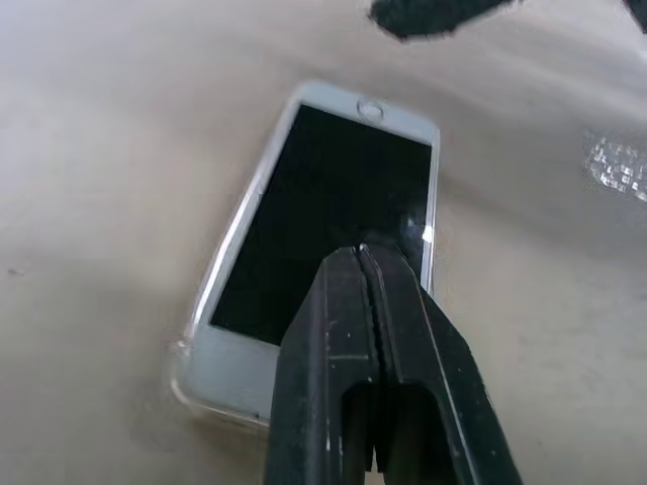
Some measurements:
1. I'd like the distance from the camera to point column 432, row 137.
About 5.9 in
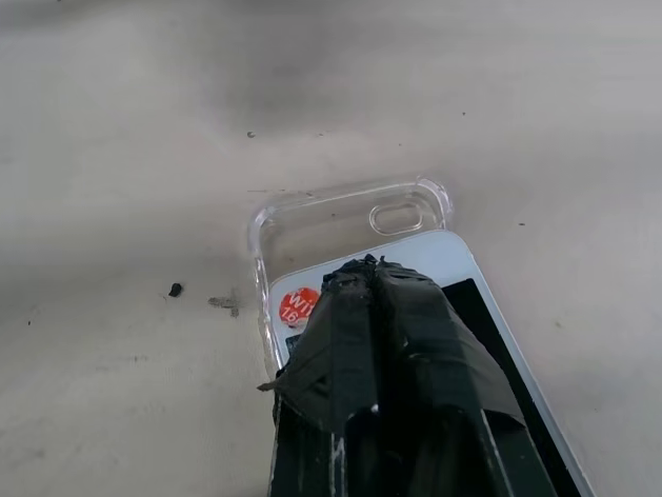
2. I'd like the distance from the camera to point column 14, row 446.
About 3.1 in
